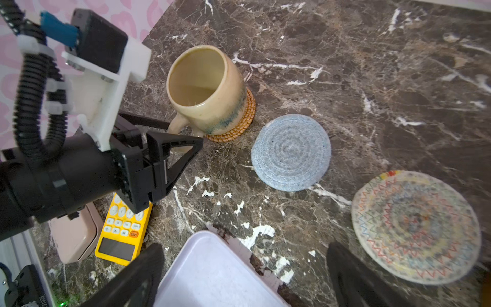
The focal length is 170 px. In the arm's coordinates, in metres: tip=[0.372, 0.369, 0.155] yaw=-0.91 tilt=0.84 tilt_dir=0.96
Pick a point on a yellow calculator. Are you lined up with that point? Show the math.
Yellow calculator: pixel (120, 242)
Going straight down, the gripper lands at: (276, 230)
Error right in the image ≈ -0.246 m
Error up in the image ≈ -0.019 m
Image right, in the arm's axes = (cos(yaw), sin(yaw)) = (cos(-0.91), sin(-0.91)) = (0.614, -0.790)
Image up, in the arm's axes = (-sin(yaw), cos(yaw)) = (0.790, 0.614)
Move = error right * image right + error up * image up = -0.246 * (0.614, -0.790) + (-0.019) * (0.790, 0.614) = (-0.166, 0.183) m
New position = tip + move = (0.372, 0.369) + (-0.166, 0.183) = (0.206, 0.552) m
Length of the move = sqrt((-0.166)^2 + 0.183^2) = 0.247 m
Lined up (within 0.02 m)? 0.247 >= 0.02, so no
